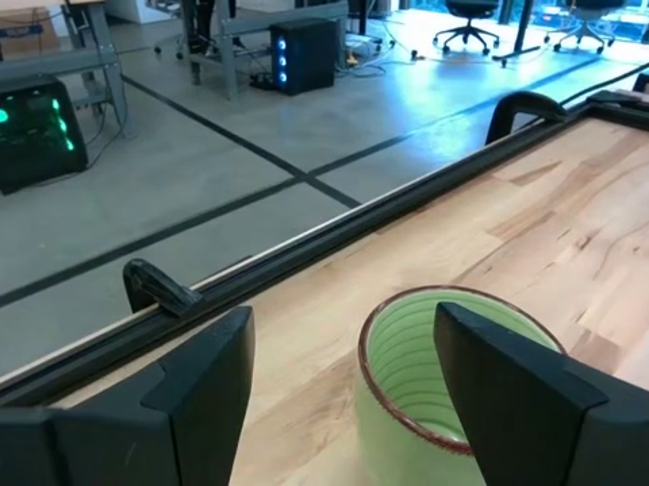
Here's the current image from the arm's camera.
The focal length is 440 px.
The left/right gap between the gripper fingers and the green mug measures 3 cm right.
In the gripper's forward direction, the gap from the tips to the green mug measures 3 cm.
